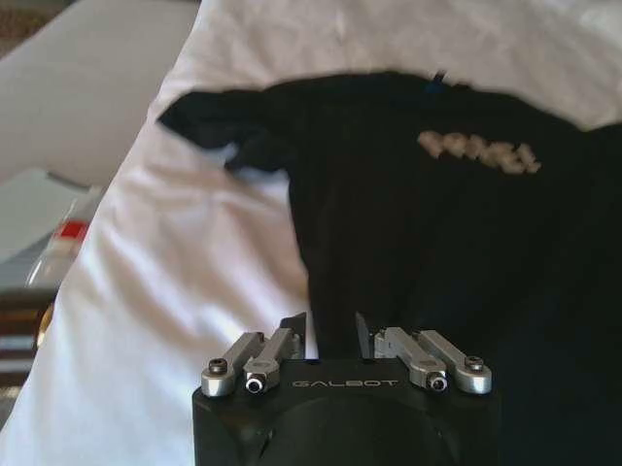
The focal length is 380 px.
If I drew a straight line from the spot at (146, 236) to the black cloth at (437, 252), how long would it be?
[a] 17.6 centimetres
[b] 25.9 centimetres
Answer: b
i need the depth for the black cloth at (437, 252)
[a] 8.6 centimetres
[b] 34.8 centimetres
[c] 17.3 centimetres
[d] 70.2 centimetres
Answer: b
How far would I have to move to get from the spot at (501, 135) to the spot at (106, 43) in a straight line?
[a] 106.1 centimetres
[b] 56.4 centimetres
Answer: a
Work out how far the spot at (501, 135) is from the camera's viewpoint.
[a] 51.7 centimetres
[b] 28.0 centimetres
[c] 95.3 centimetres
[d] 175.8 centimetres
Answer: a
How far is the spot at (516, 195) from me, looking through this camera?
[a] 63.9 centimetres
[b] 147.0 centimetres
[c] 96.9 centimetres
[d] 42.1 centimetres
Answer: d
Ranking the spot at (106, 43) and the spot at (517, 233) by distance from the camera, which comes out farther?
[a] the spot at (106, 43)
[b] the spot at (517, 233)
Answer: a
Straight-line distance, the spot at (494, 103) to the spot at (315, 292)?
[a] 47.3 centimetres
[b] 26.3 centimetres
Answer: a
Between the spot at (146, 236) and the spot at (494, 103), which is further from where the shot was taken?
[a] the spot at (146, 236)
[b] the spot at (494, 103)
Answer: b
